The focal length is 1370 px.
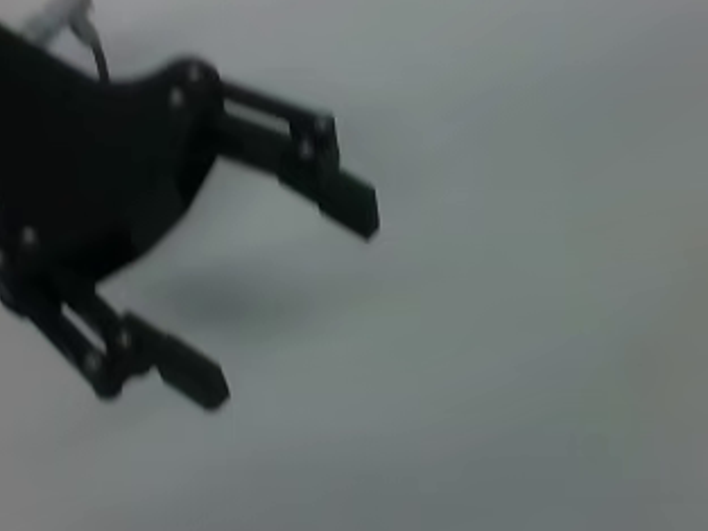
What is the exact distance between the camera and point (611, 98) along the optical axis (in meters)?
0.538

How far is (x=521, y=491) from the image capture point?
0.448 meters

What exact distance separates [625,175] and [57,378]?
0.729 feet

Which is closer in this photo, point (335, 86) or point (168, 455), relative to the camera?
point (168, 455)

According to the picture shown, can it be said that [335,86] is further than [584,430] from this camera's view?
Yes

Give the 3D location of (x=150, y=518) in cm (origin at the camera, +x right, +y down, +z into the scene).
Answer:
(-6.8, 8.5, 46.0)

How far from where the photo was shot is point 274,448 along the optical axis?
0.469 meters

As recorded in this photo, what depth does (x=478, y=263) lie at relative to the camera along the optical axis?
0.501 m

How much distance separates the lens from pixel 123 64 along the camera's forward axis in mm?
581

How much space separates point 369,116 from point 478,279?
0.091m

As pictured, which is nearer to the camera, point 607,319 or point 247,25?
point 607,319

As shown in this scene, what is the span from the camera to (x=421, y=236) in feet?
1.679

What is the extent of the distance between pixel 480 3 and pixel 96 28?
0.164 metres

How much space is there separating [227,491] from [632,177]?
191 mm

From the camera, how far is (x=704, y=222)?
0.499m

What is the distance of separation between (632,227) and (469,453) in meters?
0.110

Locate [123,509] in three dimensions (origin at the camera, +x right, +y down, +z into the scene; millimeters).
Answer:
(-77, 82, 463)

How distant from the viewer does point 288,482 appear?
0.461m

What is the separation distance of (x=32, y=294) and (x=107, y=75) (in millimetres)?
227

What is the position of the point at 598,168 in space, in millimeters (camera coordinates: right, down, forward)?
(93, -37, 519)

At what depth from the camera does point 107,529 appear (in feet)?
1.508
